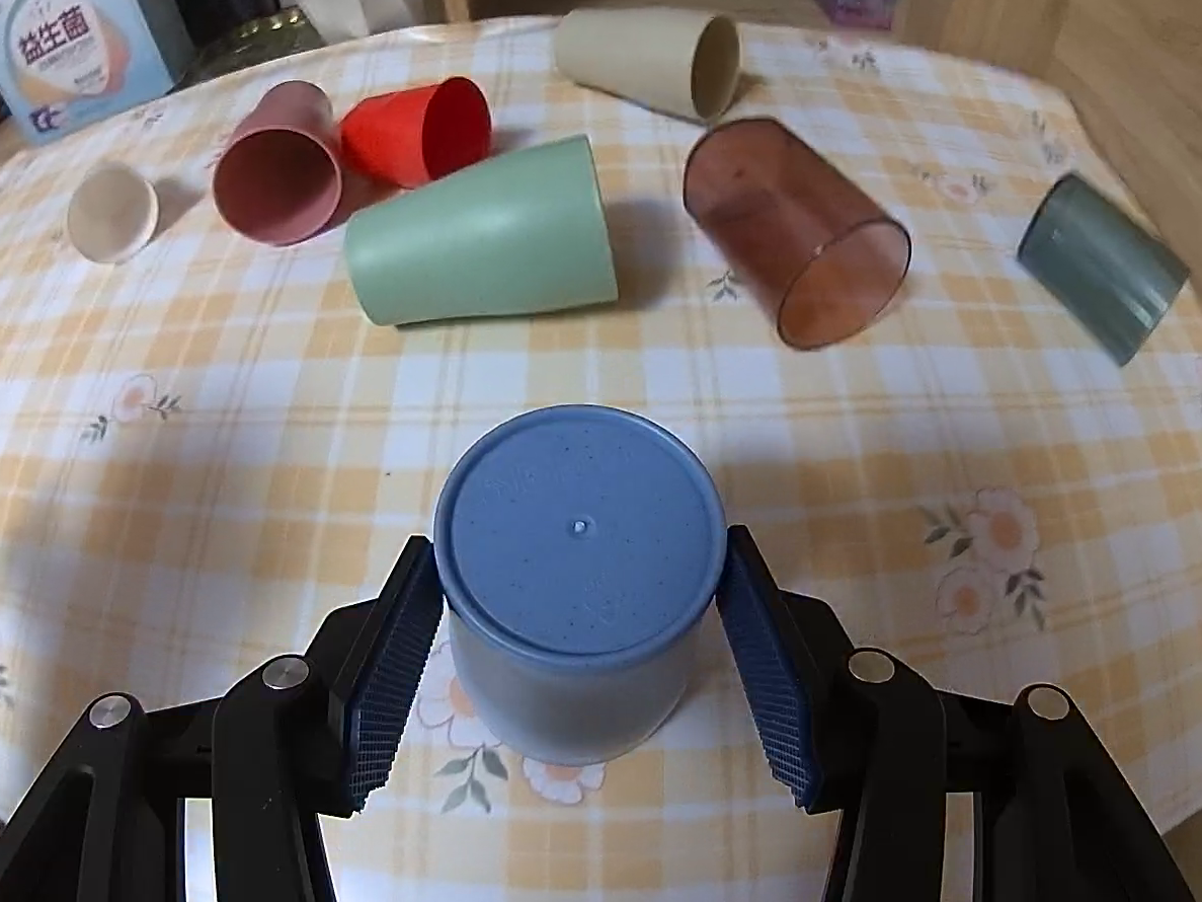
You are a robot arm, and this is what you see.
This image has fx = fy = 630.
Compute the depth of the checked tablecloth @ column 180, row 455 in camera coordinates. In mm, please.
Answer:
243
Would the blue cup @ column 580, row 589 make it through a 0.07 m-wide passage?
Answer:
yes
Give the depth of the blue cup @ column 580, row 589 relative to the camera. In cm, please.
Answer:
10.2
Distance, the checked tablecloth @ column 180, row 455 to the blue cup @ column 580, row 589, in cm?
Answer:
22.8
